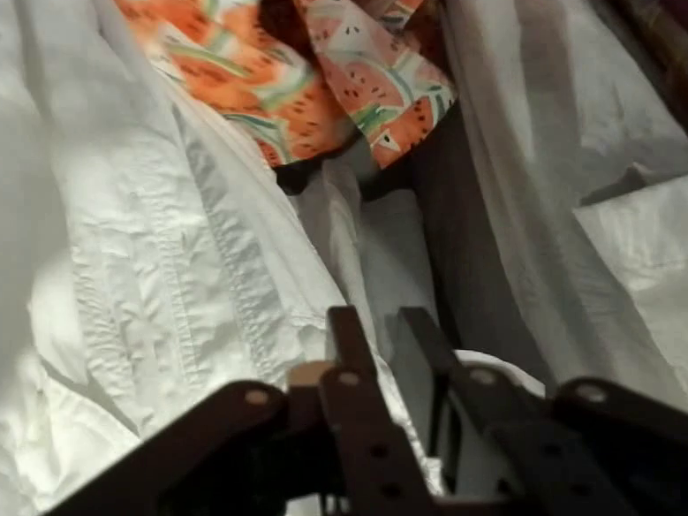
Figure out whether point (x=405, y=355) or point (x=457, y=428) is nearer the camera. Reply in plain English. The nearer to the camera, of point (x=457, y=428) and point (x=405, y=355), is point (x=457, y=428).
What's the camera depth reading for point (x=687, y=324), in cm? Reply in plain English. Relative to the camera, point (x=687, y=324) sits at a depth of 24.6 cm.
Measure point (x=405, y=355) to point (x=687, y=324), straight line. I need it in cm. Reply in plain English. The 3D distance between point (x=405, y=355) and point (x=687, y=324) comes to 13.4 cm.
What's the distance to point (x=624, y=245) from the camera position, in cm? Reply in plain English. Looking through the camera, point (x=624, y=245) is about 25.3 cm away.
